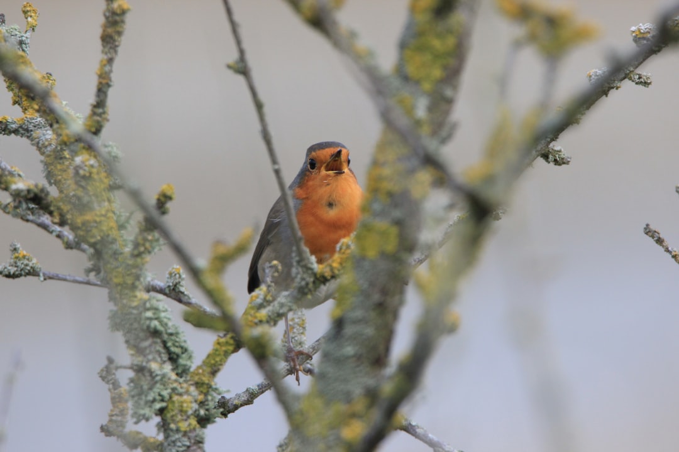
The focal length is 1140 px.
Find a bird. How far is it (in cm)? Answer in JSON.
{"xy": [315, 220], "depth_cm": 63.0}
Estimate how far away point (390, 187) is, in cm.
32.6
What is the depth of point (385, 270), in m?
0.325
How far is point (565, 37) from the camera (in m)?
0.300
